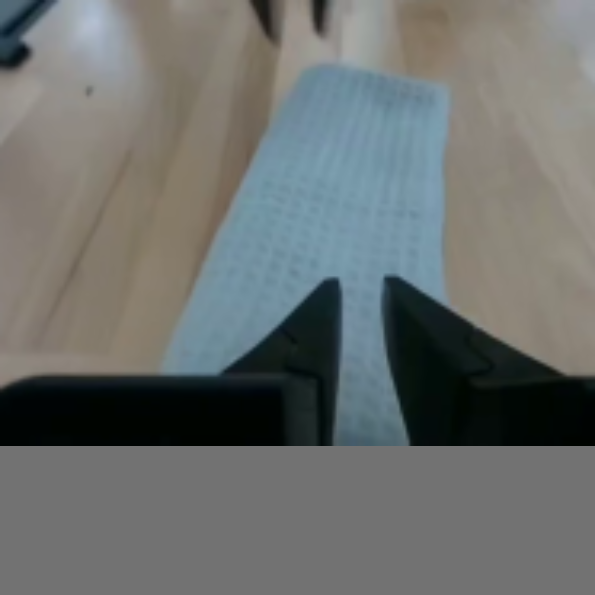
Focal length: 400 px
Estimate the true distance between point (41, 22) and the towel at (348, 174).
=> Estimated: 26.8 cm.
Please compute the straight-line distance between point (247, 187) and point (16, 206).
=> Around 10.8 cm, point to point.
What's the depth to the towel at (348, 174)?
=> Estimated at 21.5 cm.
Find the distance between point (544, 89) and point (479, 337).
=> I'd say 28.0 cm.
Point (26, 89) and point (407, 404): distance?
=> approx 28.3 cm
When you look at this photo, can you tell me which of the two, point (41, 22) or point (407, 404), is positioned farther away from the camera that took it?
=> point (41, 22)
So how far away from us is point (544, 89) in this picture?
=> Roughly 27.7 cm from the viewpoint.
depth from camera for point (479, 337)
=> Maybe 6.9 cm.
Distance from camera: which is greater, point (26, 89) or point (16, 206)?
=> Point (26, 89) sits farther back.
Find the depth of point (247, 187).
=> Estimated at 20.7 cm.
